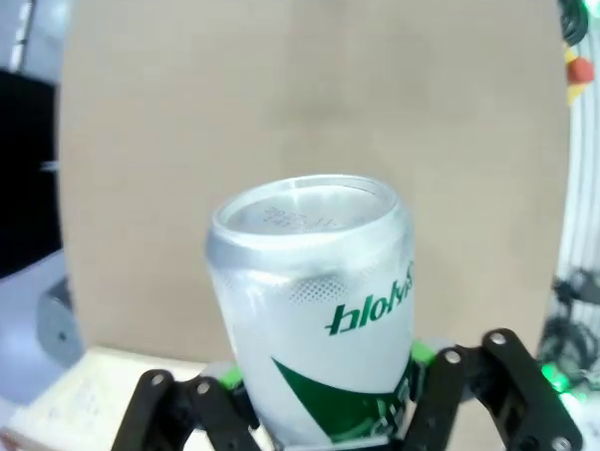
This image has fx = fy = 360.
> dist the can near <318, 286> to the cream basket near <65, 410>? Use centimeters. Number only.
36.1
> Relative to the camera, is the can near <318, 286> nearer than the cream basket near <65, 410>? Write 1 for yes and 0 for no.
1
> Okay, how far behind the spot at pixel <215, 159> does the spot at pixel <43, 11> sit? Use centimeters. Number only.
67.1
